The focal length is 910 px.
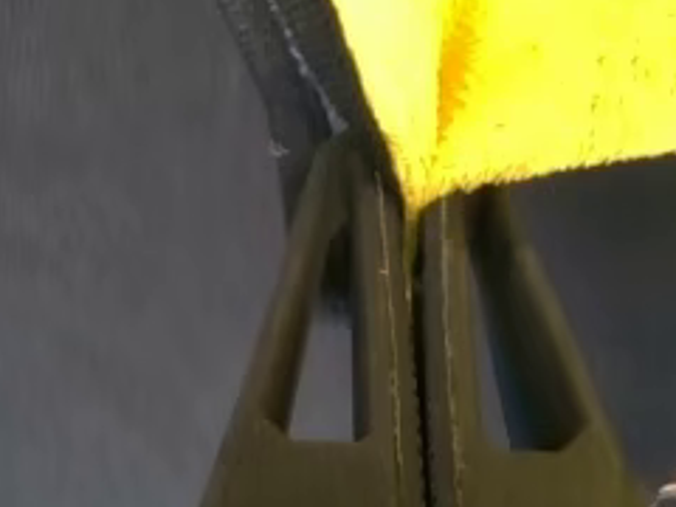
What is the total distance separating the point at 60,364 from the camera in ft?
0.790

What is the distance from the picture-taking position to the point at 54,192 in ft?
0.689

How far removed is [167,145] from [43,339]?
6.9 cm

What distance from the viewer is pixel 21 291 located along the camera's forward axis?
0.227 meters

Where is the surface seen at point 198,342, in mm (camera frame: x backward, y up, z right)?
(-236, -23, -36)

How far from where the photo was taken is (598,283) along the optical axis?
0.737 feet

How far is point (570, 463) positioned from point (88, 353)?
173mm

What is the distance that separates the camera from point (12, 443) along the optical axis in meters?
0.258

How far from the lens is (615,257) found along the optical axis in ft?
0.724

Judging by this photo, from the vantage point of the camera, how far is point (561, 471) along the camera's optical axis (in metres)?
0.090

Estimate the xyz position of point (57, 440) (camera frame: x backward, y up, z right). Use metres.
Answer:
(-0.257, -0.053, -0.080)

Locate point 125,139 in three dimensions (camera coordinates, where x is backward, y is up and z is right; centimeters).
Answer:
(-20.2, 2.5, -4.8)

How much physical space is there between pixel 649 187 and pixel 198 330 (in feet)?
0.378

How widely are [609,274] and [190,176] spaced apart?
0.340 ft

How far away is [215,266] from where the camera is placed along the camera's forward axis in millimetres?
222

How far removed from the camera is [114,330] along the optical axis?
0.768 ft
